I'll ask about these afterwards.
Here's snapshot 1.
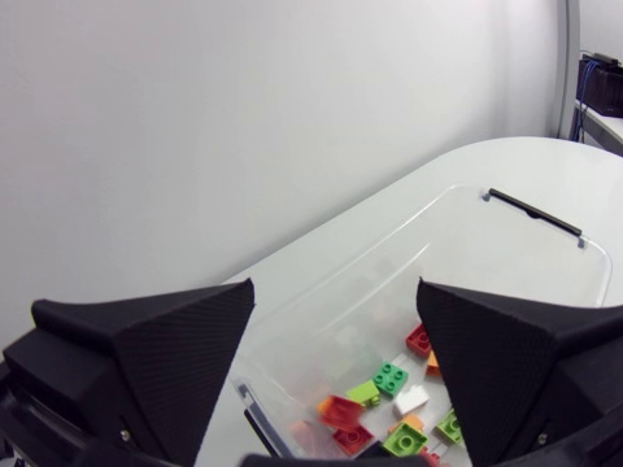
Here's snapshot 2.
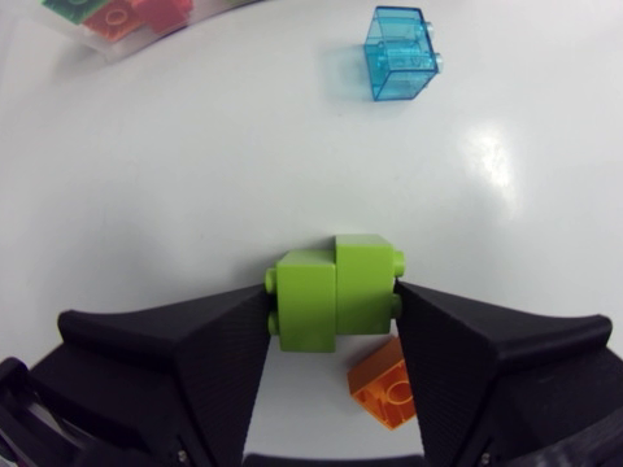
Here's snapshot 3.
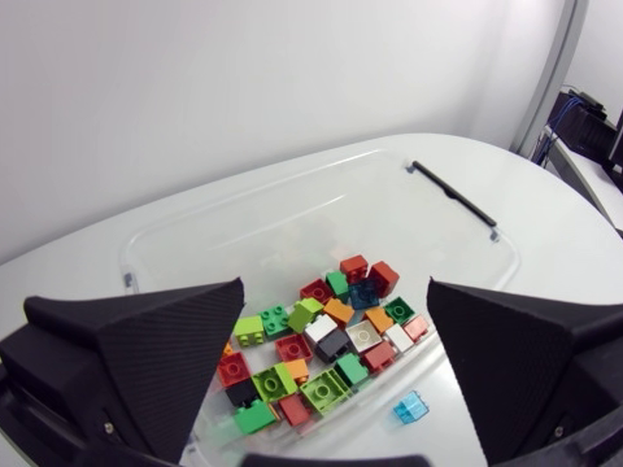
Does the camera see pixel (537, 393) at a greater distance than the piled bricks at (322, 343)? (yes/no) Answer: No.
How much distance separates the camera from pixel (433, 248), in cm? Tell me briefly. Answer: Around 30 centimeters.
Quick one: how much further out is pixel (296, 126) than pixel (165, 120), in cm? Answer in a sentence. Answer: I'd say 15 centimeters.
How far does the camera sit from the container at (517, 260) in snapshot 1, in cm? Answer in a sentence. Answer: The depth is 25 centimeters.
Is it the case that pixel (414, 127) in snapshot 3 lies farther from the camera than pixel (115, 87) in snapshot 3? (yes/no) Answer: Yes.
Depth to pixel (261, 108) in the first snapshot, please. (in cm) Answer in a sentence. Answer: Its depth is about 40 centimeters.
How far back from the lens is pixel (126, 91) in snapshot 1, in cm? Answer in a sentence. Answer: Its depth is about 29 centimeters.
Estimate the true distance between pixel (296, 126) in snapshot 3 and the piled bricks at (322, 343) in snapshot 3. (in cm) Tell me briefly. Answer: Straight line: 41 centimeters.
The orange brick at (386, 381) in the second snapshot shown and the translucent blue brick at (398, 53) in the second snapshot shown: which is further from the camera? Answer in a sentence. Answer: The orange brick, it's more distant.
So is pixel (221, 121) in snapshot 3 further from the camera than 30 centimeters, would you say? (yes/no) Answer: Yes.
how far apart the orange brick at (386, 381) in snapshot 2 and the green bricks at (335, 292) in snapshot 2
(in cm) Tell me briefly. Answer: Estimated: 5 centimeters.
